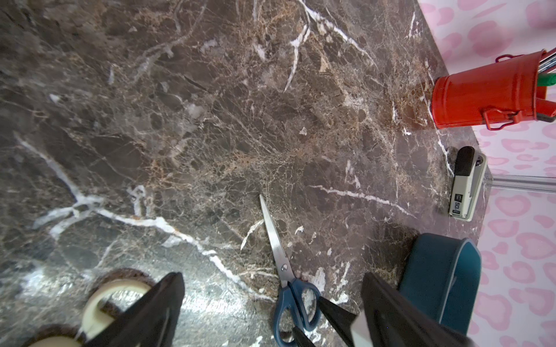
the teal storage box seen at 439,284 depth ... 293 mm
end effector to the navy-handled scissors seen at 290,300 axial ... 67 mm
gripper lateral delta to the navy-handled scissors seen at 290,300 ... right 20 mm
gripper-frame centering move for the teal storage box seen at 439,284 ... right 253 mm, down 185 mm
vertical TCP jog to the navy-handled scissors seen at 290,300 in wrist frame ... down 122 mm
